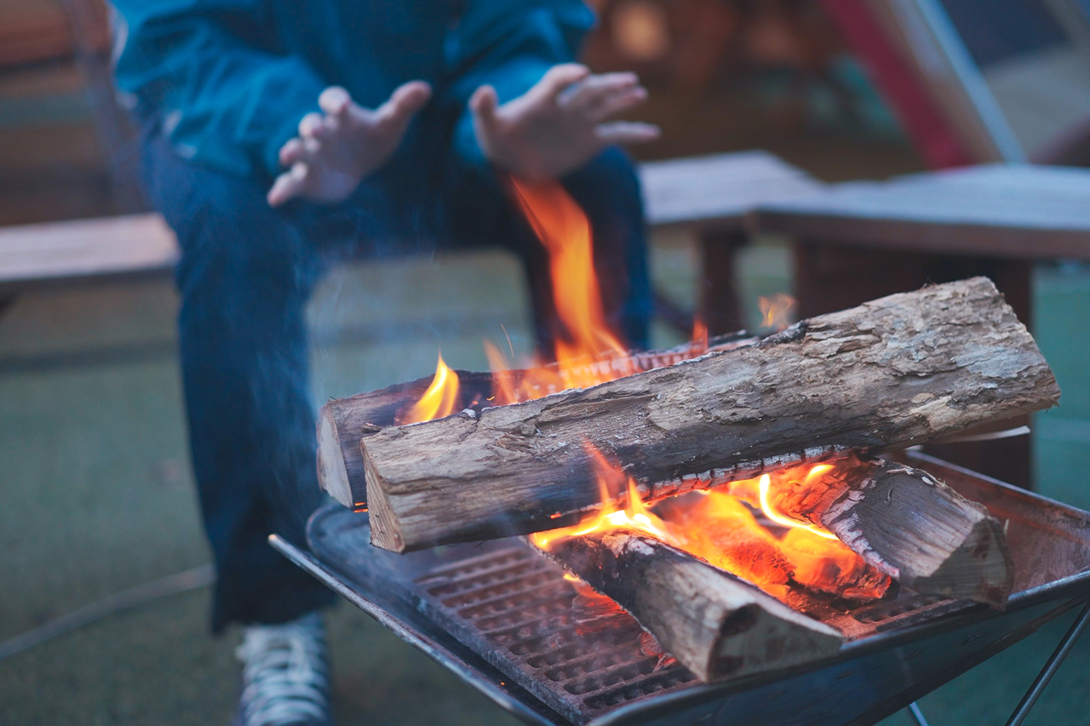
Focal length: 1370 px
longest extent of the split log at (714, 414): 0.339 m
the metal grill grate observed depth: 0.719 m
